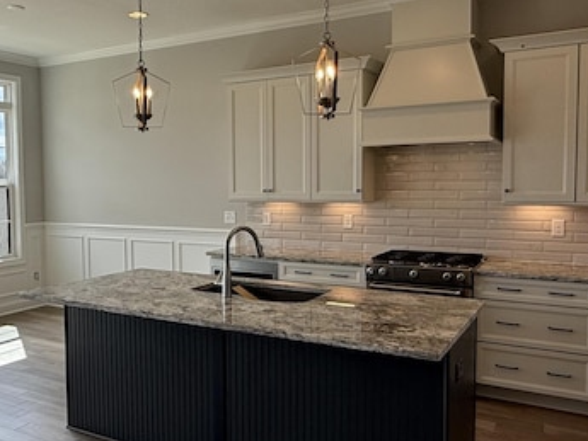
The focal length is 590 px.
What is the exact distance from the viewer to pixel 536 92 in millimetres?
4131

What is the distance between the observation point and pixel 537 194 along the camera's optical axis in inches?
165

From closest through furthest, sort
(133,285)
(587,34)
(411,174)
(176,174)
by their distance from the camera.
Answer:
(133,285) < (587,34) < (411,174) < (176,174)

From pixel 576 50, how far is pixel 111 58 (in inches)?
178

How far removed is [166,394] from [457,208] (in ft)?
8.91

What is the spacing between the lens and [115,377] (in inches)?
128

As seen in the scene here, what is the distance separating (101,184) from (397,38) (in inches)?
147

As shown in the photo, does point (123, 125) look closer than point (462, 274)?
No

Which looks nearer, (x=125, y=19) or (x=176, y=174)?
(x=125, y=19)

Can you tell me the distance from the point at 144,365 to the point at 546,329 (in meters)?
2.57

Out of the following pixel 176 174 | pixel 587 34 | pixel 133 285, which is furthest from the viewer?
pixel 176 174

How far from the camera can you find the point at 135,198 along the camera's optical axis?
20.6ft

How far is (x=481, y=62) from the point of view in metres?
4.47

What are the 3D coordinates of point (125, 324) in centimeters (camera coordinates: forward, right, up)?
(317, -94, -57)

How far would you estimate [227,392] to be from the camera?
115 inches

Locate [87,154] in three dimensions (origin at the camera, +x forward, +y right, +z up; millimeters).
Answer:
(6546, -2388, 770)

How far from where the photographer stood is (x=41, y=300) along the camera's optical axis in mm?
2977

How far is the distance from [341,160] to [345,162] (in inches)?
1.3

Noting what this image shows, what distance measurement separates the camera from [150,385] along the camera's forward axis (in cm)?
312

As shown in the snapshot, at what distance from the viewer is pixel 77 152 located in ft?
21.7

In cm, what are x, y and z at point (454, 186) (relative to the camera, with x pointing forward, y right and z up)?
(469, 122, 27)

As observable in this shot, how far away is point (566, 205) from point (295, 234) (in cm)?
216

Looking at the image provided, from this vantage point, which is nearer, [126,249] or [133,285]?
[133,285]
